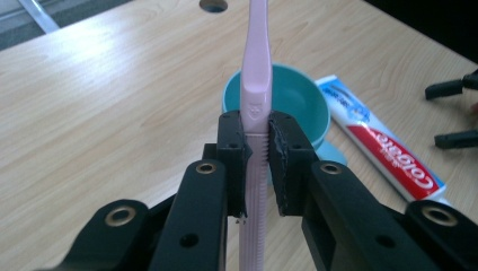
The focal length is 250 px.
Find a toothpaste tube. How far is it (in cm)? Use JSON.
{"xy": [414, 180], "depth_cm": 25.4}
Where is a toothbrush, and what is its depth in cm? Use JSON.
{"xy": [256, 76], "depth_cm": 9.4}
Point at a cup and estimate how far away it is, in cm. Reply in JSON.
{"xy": [298, 98], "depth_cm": 23.1}
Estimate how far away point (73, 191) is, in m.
0.238
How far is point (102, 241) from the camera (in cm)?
5.4
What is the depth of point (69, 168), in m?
0.249
